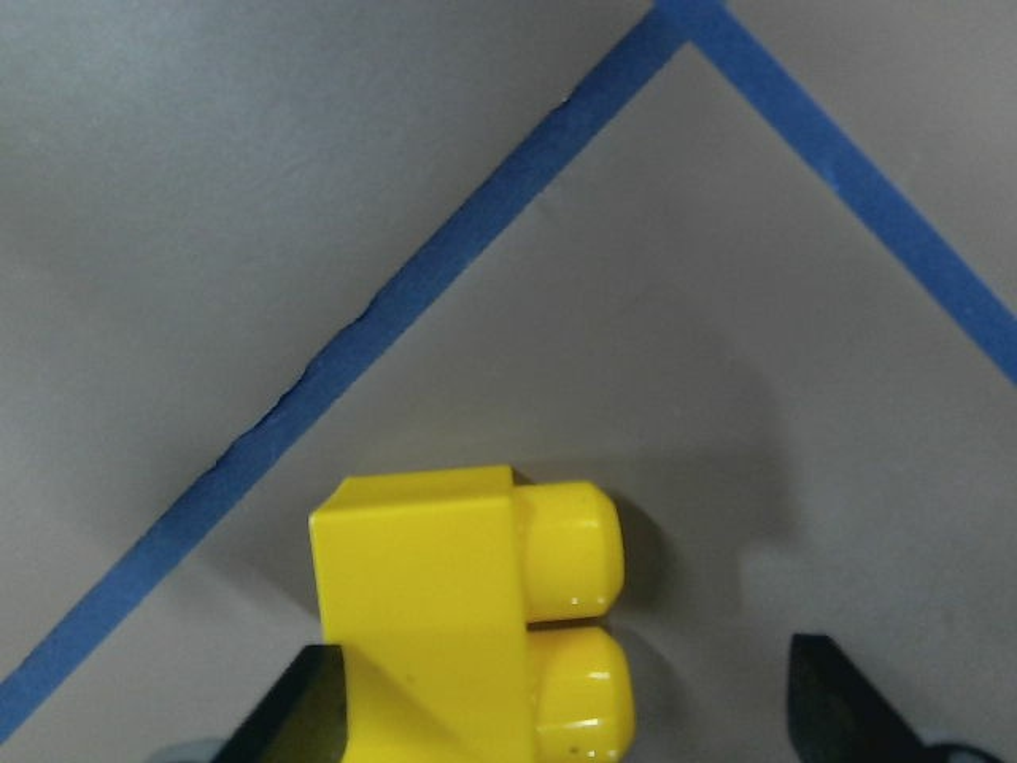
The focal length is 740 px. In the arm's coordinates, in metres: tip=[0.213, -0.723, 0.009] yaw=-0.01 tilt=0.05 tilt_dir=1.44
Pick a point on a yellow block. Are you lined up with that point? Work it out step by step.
Yellow block: at (463, 612)
Going straight down, the gripper lands at: (569, 648)
Error right in the image ≈ -0.021 m
Error up in the image ≈ 0.017 m
Image right, in the arm's axes = (cos(yaw), sin(yaw)) = (cos(-0.01), sin(-0.01)) = (1.000, -0.010)
Image up, in the arm's axes = (-sin(yaw), cos(yaw)) = (0.010, 1.000)
Move = error right × image right + error up × image up = -0.021 × (1.000, -0.010) + 0.017 × (0.010, 1.000) = (-0.021, 0.017) m
Goal = tip + move = (0.213, -0.723) + (-0.021, 0.017) = (0.192, -0.706) m
Distance to move = √((-0.021)² + 0.017²) = 0.027 m
Lined up (within 0.02 m)? 0.027 ≥ 0.02, so no
